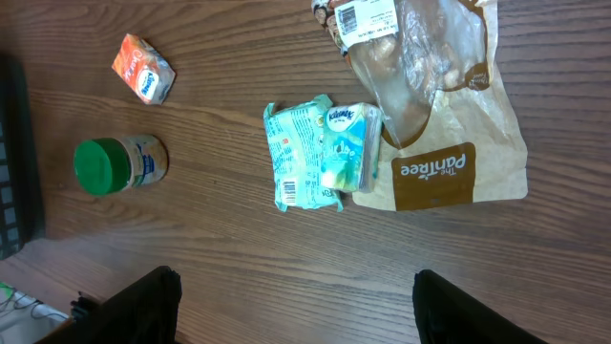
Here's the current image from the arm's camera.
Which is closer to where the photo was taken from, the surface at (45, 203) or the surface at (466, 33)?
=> the surface at (466, 33)
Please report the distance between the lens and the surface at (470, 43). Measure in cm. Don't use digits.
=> twenty-five centimetres
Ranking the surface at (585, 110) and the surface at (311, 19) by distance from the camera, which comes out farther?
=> the surface at (311, 19)
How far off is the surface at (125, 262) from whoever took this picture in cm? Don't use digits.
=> fifty centimetres
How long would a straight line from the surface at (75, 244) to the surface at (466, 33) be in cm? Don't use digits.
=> sixty-six centimetres
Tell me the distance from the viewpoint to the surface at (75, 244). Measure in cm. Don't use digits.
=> fifty-four centimetres
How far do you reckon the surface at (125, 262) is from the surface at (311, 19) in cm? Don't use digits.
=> forty-six centimetres
